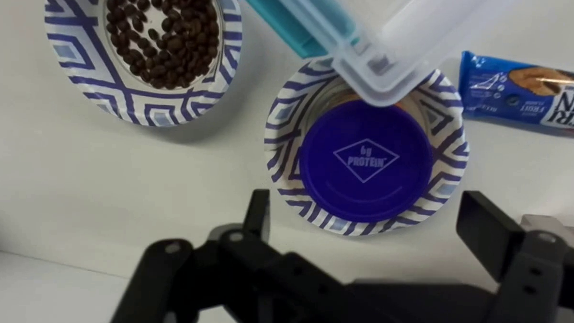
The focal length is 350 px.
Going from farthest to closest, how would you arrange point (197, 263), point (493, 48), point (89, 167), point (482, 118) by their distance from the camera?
point (89, 167) > point (482, 118) > point (493, 48) > point (197, 263)

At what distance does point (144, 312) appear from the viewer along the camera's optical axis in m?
0.08

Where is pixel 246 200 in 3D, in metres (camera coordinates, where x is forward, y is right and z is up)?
(0.331, -0.038, -0.037)

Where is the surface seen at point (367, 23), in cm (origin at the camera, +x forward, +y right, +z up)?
(25.9, 5.9, 10.2)

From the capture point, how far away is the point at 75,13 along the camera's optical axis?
0.27m

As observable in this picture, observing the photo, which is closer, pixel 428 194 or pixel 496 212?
pixel 496 212

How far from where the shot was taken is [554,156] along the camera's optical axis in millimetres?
270

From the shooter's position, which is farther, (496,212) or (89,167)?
(89,167)

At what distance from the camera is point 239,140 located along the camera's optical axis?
310mm

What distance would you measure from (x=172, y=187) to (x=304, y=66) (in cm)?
18.0

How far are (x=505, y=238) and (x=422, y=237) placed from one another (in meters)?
0.20

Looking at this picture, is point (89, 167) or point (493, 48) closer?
point (493, 48)

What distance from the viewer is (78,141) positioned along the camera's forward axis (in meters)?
0.34

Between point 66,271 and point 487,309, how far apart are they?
441mm

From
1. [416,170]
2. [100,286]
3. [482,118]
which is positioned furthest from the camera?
[100,286]

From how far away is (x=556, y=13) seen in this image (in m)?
0.24

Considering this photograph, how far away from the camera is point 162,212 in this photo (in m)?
0.35

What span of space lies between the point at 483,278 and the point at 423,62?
26.6 centimetres

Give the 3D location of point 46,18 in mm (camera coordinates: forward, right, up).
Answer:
(259, -173, 103)

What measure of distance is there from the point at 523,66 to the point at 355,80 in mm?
166

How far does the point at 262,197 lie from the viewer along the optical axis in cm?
14.5

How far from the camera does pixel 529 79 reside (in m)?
0.24

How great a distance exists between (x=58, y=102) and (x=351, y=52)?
300mm
